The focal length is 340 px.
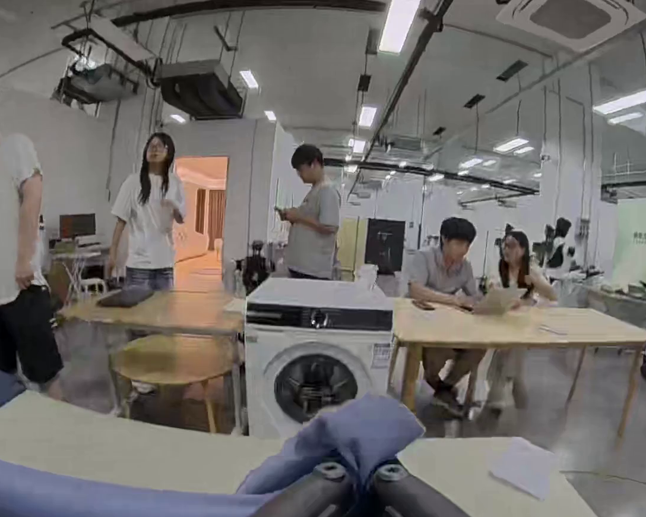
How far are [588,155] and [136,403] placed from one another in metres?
7.527

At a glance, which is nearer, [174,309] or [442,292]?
[174,309]

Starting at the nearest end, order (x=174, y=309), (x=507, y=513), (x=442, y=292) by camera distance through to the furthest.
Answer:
(x=507, y=513) → (x=174, y=309) → (x=442, y=292)

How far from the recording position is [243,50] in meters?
6.580

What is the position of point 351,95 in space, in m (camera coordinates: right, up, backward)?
(0.633, 4.211, -8.109)

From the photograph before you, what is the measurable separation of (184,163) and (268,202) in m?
1.934

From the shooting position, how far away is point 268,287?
5.052 feet

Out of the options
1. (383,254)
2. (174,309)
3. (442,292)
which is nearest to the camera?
(174,309)

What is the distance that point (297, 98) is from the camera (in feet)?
26.921

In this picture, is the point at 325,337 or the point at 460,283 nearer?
the point at 325,337

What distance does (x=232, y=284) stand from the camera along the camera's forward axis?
108.55 inches

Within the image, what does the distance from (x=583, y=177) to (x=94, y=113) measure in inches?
358.37

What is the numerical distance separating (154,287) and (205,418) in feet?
3.044

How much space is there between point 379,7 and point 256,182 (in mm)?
3799

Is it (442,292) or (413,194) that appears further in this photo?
(413,194)

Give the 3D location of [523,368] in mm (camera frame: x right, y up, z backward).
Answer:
(1317, -700, -1865)

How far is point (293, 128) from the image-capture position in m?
8.342

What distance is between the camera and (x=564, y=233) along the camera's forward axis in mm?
3356

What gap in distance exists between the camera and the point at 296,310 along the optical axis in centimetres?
126.1

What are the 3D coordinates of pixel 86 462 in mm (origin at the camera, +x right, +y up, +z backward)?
(-616, -475, -611)

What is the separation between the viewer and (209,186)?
6460 millimetres

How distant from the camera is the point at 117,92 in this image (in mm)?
4778

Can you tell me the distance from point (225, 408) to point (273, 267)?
47.66 inches
